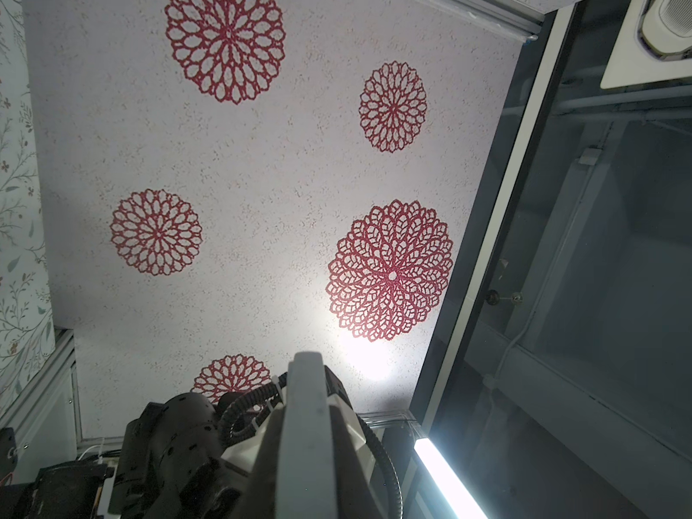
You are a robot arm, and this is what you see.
From the camera, the spot at pixel <576, 227> is more distant than the spot at pixel <274, 236> by 1494 mm.
Measured point to point, the spot at pixel <576, 227> and the spot at pixel <278, 459> are 2572 mm apart.
With the spot at pixel <278, 459> set to zero depth, the spot at pixel <186, 320> sits at 559 mm.
From the viewpoint of this photo, the spot at pixel <622, 194> is 2109 mm away.
